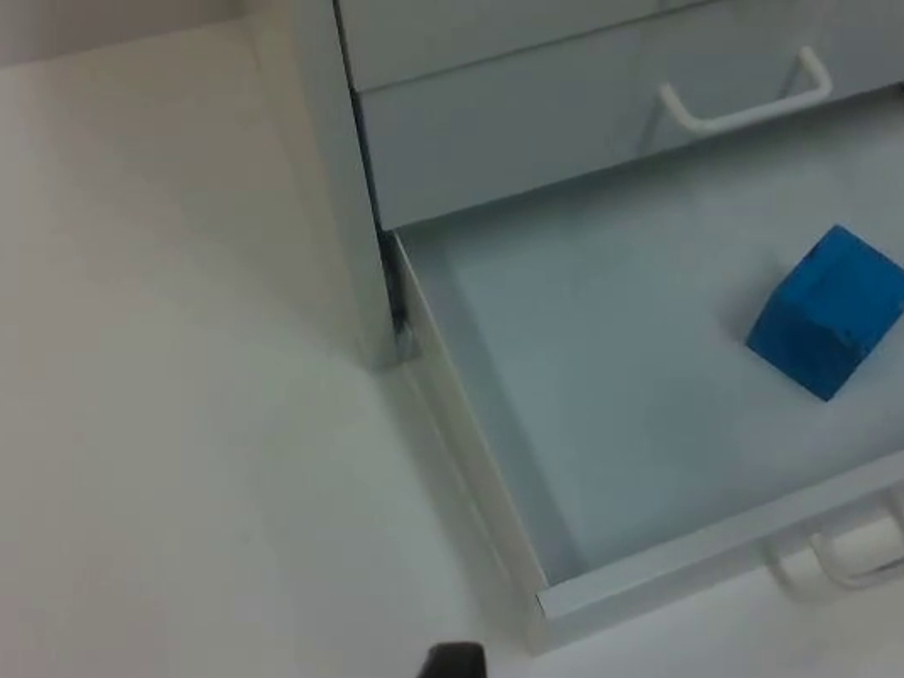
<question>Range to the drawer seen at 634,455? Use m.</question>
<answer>About 0.481 meters from the camera.</answer>
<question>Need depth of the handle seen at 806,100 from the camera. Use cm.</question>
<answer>Maybe 42.6 centimeters.</answer>
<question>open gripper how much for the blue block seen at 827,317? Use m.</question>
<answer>Maybe 0.067 meters.</answer>
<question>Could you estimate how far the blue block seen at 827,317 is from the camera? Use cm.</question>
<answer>Around 45.5 centimeters.</answer>
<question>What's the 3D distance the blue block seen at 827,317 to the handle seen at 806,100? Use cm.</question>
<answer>Just about 9.2 centimeters.</answer>
